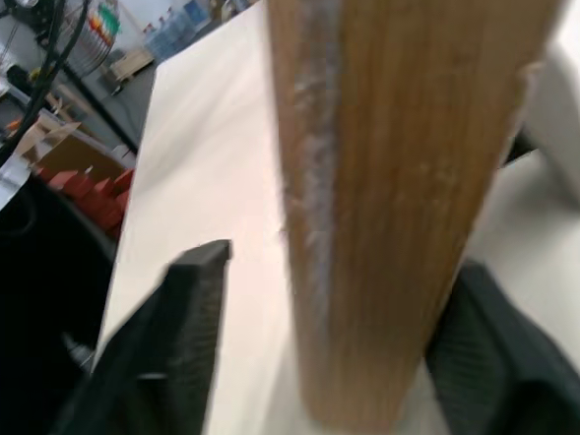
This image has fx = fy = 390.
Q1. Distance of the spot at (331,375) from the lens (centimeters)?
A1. It's roughly 8.4 cm from the lens.

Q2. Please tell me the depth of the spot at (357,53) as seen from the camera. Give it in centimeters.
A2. Looks like 4.6 cm.

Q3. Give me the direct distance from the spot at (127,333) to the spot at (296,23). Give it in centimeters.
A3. Looks like 5.7 cm.

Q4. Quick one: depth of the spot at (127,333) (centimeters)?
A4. It's roughly 6.8 cm from the lens.

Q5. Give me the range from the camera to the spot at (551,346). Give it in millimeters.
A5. It's 61 mm away.

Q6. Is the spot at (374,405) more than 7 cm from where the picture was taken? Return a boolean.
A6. true

